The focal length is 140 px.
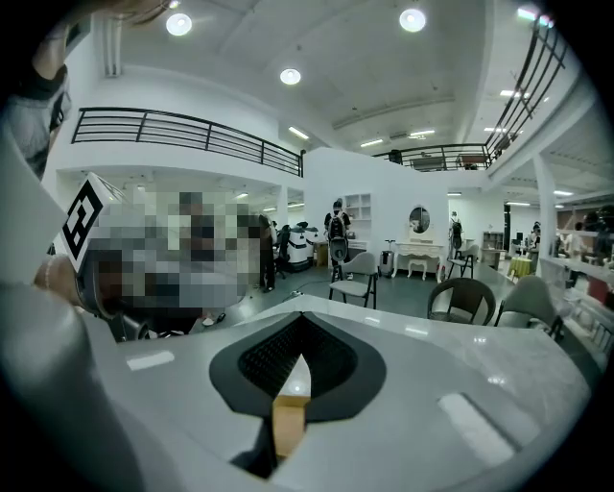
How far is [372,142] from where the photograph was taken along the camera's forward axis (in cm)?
596.7

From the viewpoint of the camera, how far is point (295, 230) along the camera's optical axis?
3406 millimetres

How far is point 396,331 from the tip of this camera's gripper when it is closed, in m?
0.499

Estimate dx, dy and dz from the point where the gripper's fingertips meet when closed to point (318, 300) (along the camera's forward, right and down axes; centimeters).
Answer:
(55.8, 7.7, 22.7)

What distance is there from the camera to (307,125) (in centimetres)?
456.2

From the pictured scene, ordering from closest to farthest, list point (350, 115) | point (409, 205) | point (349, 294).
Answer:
point (349, 294)
point (409, 205)
point (350, 115)

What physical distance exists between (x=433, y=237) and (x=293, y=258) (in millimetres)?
3116

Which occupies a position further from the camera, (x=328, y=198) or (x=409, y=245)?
(x=328, y=198)

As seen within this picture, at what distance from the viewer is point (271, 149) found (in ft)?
12.409

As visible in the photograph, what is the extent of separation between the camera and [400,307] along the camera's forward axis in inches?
65.13

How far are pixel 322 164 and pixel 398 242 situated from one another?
2.939 meters

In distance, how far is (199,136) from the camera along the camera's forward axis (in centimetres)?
234.8

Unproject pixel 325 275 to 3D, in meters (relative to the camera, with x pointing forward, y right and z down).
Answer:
(3.081, 0.464, 0.727)

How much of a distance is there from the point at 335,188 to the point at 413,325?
3.744 m

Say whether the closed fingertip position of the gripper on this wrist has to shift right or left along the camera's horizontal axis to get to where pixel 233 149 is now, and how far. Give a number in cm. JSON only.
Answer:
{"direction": "left", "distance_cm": 167.4}

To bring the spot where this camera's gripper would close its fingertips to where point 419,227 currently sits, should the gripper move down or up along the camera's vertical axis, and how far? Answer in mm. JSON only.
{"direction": "up", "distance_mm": 361}

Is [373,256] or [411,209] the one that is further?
[411,209]

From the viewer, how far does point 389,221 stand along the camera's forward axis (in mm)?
2942

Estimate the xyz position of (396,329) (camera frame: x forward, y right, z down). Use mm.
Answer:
(407, 319, 302)

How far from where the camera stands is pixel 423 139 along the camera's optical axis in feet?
15.165

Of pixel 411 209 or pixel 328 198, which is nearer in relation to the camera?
pixel 411 209

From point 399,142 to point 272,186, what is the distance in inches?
252.60

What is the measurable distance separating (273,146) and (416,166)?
4.454 meters

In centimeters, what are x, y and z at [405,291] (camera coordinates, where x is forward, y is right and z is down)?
(205.9, 167.9, 82.8)

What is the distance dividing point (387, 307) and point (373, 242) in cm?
175.6

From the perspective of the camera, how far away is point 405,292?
6.650 feet

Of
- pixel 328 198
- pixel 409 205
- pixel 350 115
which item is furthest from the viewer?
pixel 350 115
